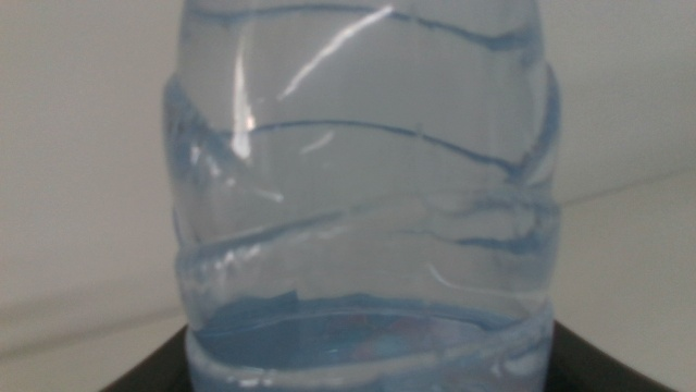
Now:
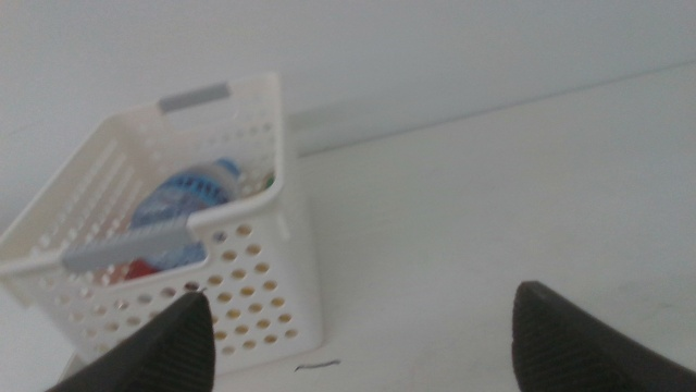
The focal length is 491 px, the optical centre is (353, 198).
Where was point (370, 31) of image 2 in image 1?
[117, 212]
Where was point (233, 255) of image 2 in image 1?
out of view
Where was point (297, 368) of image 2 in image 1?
out of view
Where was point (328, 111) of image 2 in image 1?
[62, 302]
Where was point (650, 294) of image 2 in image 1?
out of view
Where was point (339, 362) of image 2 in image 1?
out of view
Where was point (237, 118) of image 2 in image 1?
out of view
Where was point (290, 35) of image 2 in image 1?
out of view
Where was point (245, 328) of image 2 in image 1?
out of view
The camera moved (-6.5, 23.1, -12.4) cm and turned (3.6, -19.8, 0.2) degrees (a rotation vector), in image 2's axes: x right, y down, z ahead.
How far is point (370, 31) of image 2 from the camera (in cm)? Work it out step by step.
In image 1: (117, 212)
Lens distortion: small
Corrected for the turn = (117, 212) rotated by (-3.6, 19.8, -0.2) degrees = (302, 241)
Disparity in y = 241 - 31 = 210 px
Pixels from centre = 241 - 198 = 43 px
Depth = (focal length * move down - pixels from centre * move ahead) / disparity = (491 * 23.1 - 43 * (-12.4)) / 210 = (11342.1 - (-533.2)) / 210 = 11875.3 / 210 = 56.5 cm
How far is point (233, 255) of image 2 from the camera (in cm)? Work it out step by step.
In image 1: out of view, so can't triangulate
Depth ~ 27.6 cm
